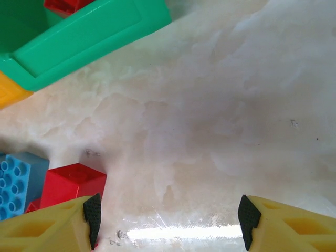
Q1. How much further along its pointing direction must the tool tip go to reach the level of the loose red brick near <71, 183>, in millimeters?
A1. 44mm

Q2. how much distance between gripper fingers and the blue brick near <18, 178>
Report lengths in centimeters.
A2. 15.7cm

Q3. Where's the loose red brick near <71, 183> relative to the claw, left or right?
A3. Left

